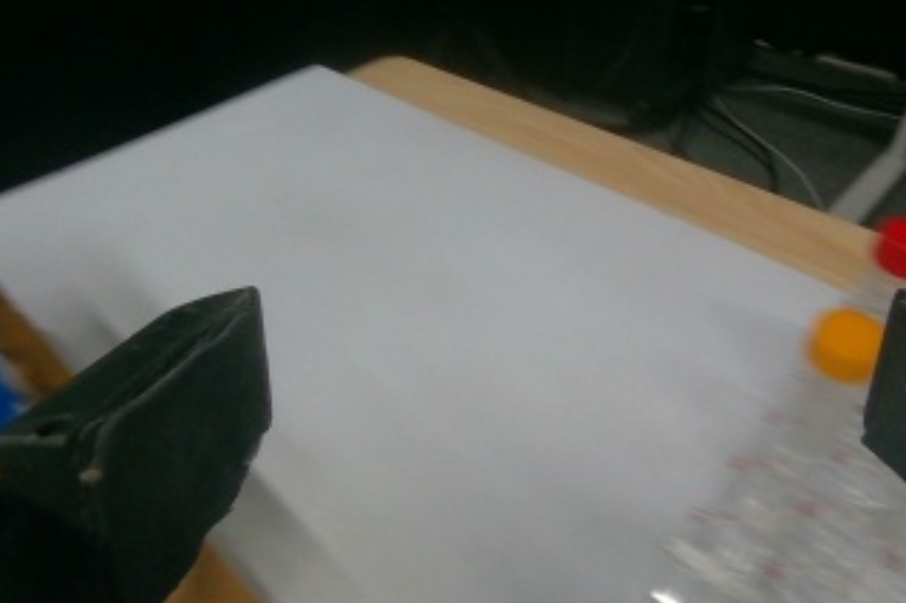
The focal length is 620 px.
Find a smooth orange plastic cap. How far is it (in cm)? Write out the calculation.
Pixel: (847, 332)
Opposite edges: (833, 378), (856, 311)
Apparent size = √((856 - 833)² + (378 - 311)²) = 71 px
Physical size ≈ 2.1 cm
Depth = focal length · physical size / apparent size = 620 · 2.1 / 71 = 18.3 cm
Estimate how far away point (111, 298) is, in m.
0.378
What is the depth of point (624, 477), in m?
0.276
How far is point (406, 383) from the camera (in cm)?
32.1
